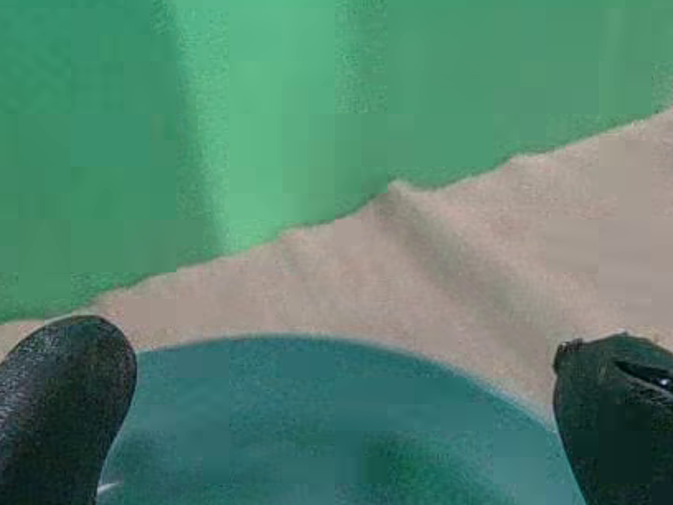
Depth estimate for point (x=109, y=60), please. Measure in cm. Round it.
=> 28 centimetres
what depth is point (x=630, y=101) at
Measure in cm. Round it.
=> 43 centimetres
What is the depth value of point (x=233, y=261)? Measure in cm. Round it.
=> 35 centimetres
Point (x=240, y=207) — depth? Measure in cm. Round it.
=> 34 centimetres
Which has the larger depth value, point (x=259, y=22) or point (x=434, y=48)?
=> point (x=434, y=48)
Check: point (x=581, y=7) nearer than 22 centimetres to camera?
=> no
